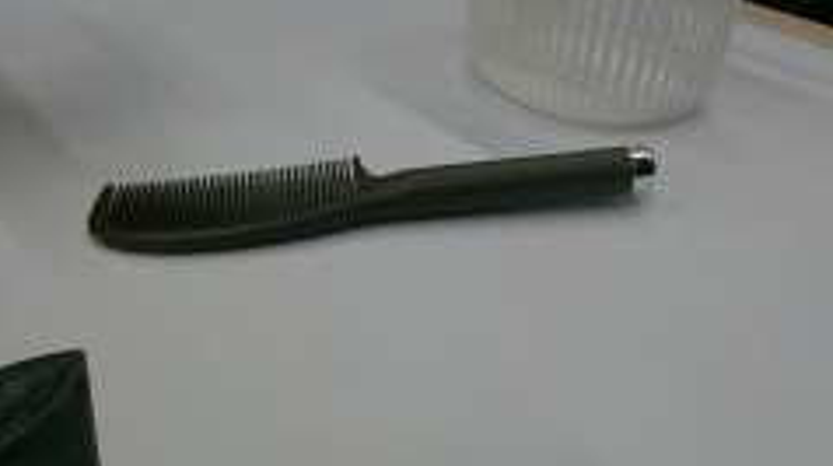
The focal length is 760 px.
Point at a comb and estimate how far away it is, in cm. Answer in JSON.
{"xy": [271, 204], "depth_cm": 29.1}
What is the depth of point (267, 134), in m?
0.346
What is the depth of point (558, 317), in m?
0.249
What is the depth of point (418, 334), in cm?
24.2
